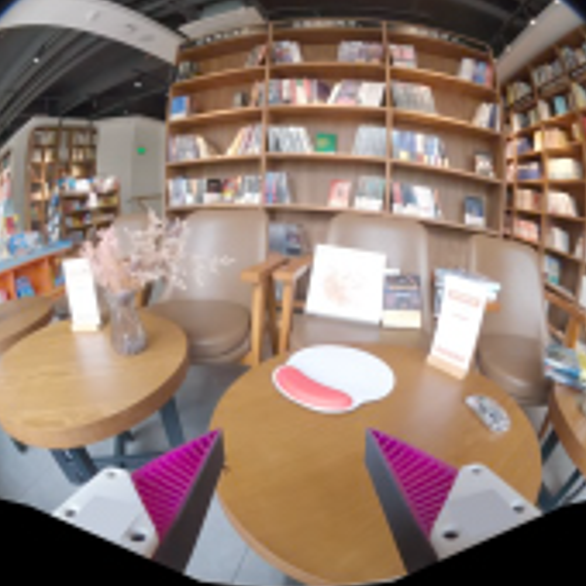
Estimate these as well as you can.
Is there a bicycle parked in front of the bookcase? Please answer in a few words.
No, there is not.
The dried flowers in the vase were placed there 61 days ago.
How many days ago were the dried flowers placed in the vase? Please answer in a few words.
61 days ago
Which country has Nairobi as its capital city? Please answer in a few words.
Kenya
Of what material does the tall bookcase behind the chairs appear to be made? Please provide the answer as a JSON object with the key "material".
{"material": "wood"}
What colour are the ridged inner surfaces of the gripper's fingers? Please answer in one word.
Magenta
How much more distant from the viewpoint is point [384, 332] than the round wooden table located at [325, 470]? Tell me briefly.
69.8cm, approximately.
